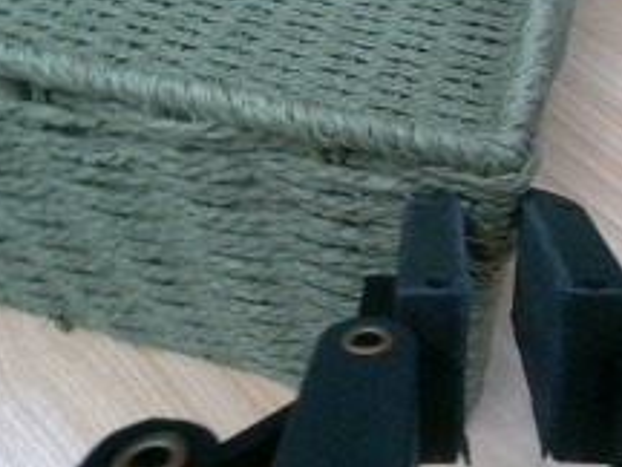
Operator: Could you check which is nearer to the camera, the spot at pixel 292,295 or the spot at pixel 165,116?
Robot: The spot at pixel 165,116 is nearer.
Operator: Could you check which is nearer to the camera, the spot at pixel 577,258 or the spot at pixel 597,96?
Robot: The spot at pixel 577,258 is nearer.
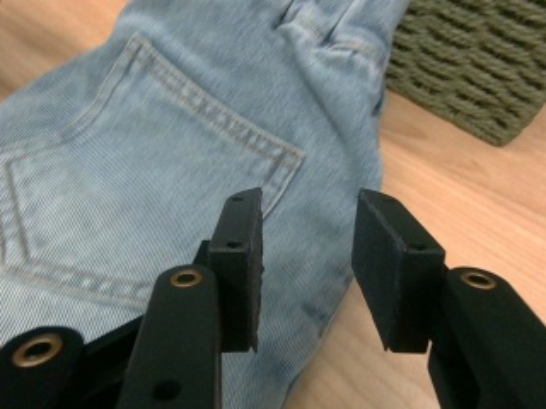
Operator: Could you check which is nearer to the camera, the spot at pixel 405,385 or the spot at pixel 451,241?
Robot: The spot at pixel 405,385 is nearer.
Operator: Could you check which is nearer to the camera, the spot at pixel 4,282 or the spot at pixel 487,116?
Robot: The spot at pixel 4,282 is nearer.
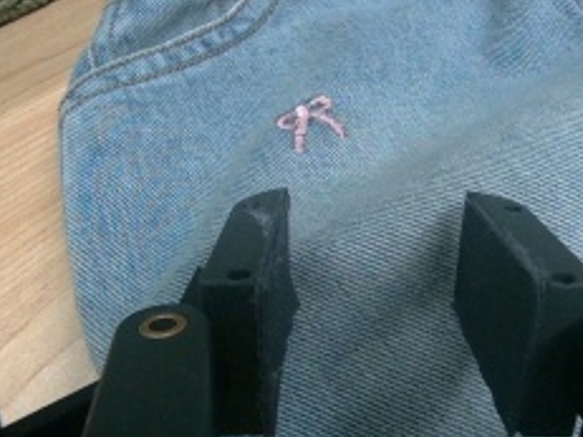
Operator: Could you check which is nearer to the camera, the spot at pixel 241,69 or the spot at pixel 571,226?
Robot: The spot at pixel 571,226 is nearer.
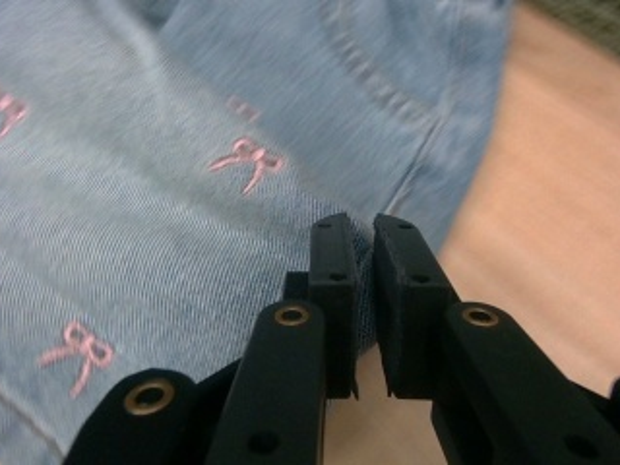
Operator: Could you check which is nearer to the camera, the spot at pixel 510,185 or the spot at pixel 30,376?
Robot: The spot at pixel 30,376 is nearer.
